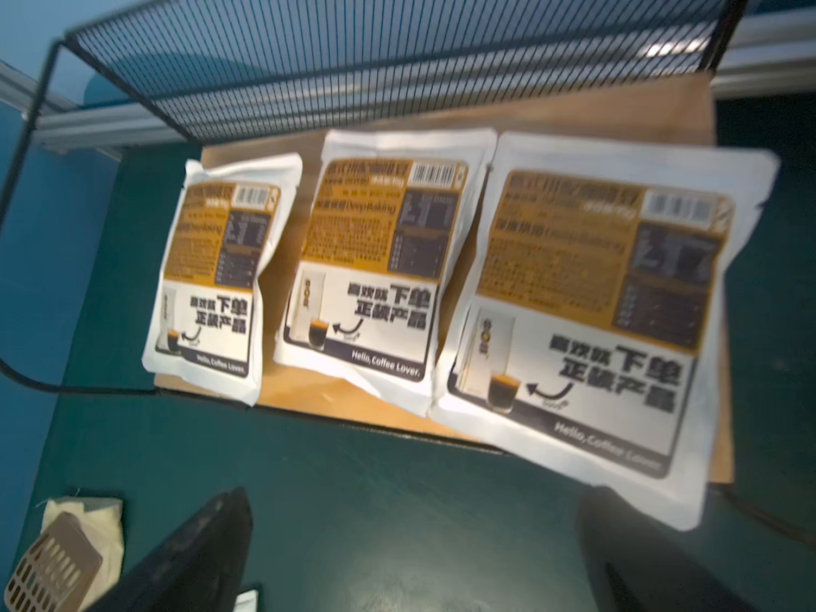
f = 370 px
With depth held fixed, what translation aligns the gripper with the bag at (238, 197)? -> 92 mm left, 52 mm up
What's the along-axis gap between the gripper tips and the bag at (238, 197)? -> 140 mm
